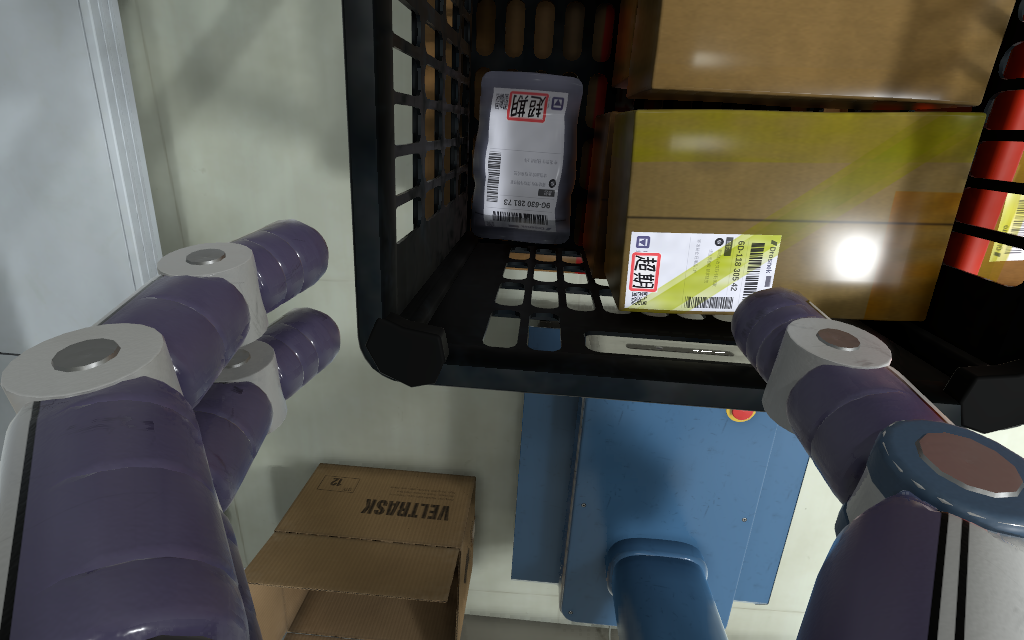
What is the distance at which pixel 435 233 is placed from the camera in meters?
0.42

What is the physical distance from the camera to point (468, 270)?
0.48m

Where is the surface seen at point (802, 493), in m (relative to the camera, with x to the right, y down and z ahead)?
(0.666, 0.398, 1.212)

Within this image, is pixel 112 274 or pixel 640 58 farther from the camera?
pixel 112 274

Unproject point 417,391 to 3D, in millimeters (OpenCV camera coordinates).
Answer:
(-212, 160, 1186)

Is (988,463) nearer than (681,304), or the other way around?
(988,463)

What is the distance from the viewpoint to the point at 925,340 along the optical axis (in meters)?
0.34

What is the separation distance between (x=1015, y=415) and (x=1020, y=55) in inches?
9.74

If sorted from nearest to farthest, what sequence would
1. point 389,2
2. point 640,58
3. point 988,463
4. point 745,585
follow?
point 988,463, point 389,2, point 640,58, point 745,585

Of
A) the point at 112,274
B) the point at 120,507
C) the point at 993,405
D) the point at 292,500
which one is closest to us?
the point at 120,507

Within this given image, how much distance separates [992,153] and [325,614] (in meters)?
1.36

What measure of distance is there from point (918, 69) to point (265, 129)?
1022 mm

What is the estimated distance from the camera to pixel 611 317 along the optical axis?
14.98 inches

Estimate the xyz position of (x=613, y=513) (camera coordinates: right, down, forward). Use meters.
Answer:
(0.180, 0.343, 0.938)

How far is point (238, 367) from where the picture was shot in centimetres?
10.8

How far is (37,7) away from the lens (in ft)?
2.50

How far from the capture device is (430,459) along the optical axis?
1246mm

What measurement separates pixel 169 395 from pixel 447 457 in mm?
1219

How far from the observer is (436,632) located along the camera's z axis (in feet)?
3.83

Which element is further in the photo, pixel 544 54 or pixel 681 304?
pixel 544 54

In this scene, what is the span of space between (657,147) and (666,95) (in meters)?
0.08

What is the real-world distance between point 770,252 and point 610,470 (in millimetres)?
649

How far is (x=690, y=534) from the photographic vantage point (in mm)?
942
